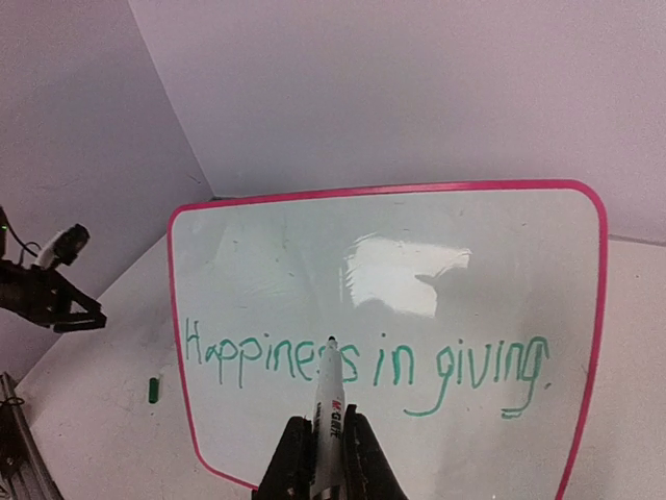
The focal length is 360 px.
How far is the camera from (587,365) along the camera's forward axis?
0.179 metres

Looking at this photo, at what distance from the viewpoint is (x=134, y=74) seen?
0.729m

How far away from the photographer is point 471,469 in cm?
21.4

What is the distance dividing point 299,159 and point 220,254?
0.491 m

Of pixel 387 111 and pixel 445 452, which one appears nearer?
pixel 445 452

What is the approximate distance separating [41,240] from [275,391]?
26.94 inches

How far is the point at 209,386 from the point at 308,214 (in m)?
0.199

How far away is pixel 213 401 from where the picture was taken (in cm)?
32.0

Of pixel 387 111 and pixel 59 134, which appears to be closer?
pixel 387 111

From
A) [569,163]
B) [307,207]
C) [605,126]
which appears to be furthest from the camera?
[569,163]

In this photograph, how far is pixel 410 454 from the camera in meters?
0.235

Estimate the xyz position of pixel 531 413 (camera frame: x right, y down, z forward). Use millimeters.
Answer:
(136, 106, 196)

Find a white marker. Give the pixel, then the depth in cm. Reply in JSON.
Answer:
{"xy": [329, 400], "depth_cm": 9.4}

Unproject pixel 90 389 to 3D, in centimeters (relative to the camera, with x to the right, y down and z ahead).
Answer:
(-41.5, 24.0, 50.6)

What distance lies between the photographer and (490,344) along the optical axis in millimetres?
207

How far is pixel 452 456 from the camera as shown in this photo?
220 millimetres

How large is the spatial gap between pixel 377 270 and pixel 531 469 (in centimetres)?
18.5

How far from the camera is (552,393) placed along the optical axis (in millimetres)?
189
